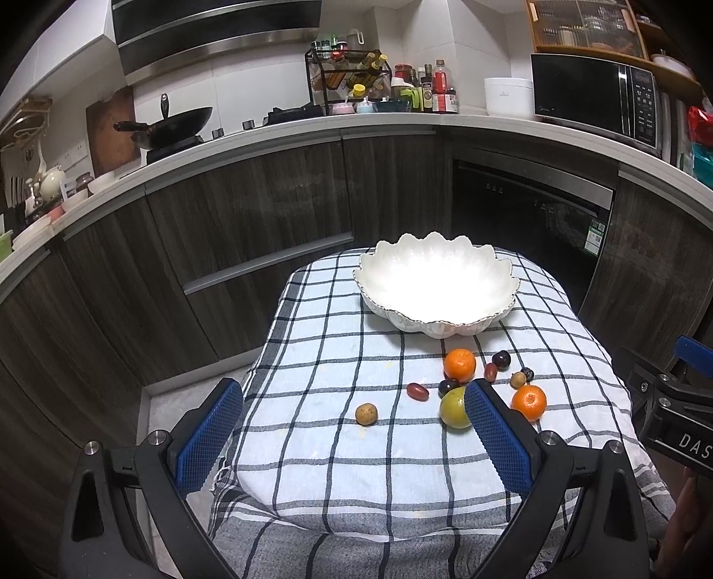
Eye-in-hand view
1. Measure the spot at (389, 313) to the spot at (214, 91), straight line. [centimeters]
124.1 centimeters
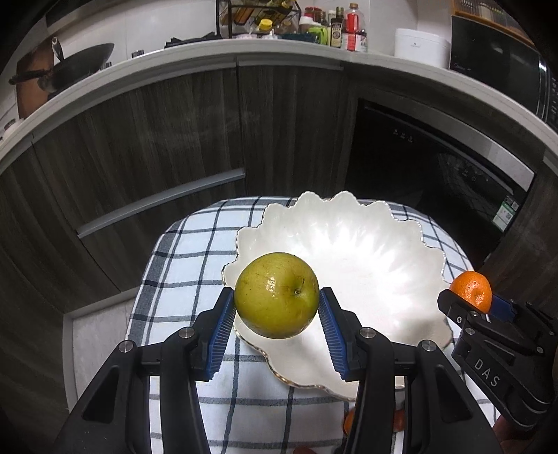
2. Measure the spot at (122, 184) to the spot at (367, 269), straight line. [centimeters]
60.8 centimeters
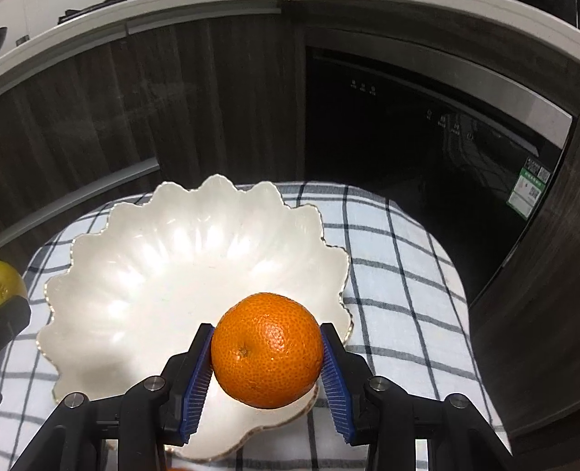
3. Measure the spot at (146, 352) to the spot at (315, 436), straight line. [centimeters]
16.8 centimeters
